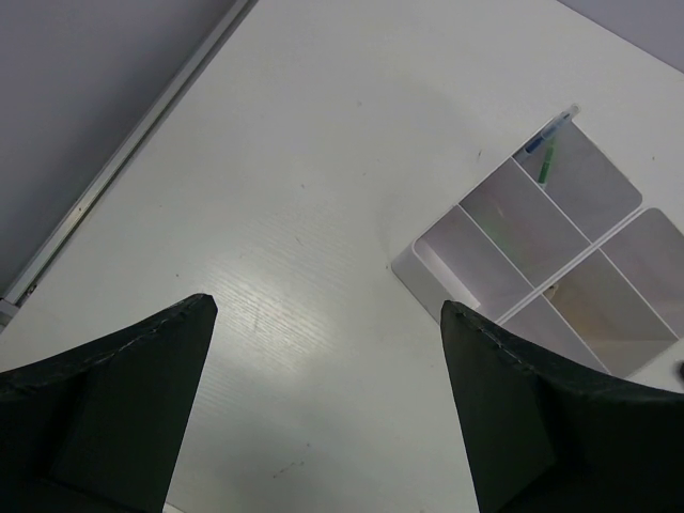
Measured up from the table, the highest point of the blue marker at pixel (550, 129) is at 0.15 metres.
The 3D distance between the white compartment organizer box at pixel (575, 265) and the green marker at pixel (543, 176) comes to 0.08 metres.
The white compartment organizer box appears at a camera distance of 0.32 metres.
